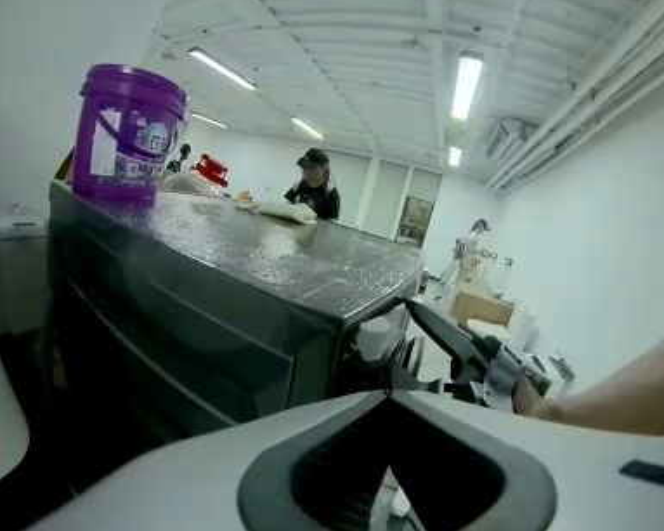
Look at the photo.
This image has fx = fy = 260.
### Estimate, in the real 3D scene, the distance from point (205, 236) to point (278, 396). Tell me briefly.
In the real scene, point (205, 236) and point (278, 396) are separated by 0.16 m, point to point.

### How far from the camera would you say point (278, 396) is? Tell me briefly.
From where the picture was taken, point (278, 396) is about 0.15 m away.

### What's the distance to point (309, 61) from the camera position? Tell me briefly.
Point (309, 61) is at a depth of 2.85 m.

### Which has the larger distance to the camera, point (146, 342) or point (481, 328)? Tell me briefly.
Between point (146, 342) and point (481, 328), the object deeper in the scene is point (481, 328).

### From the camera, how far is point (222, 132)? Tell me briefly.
From the lens, point (222, 132) is about 5.06 m away.

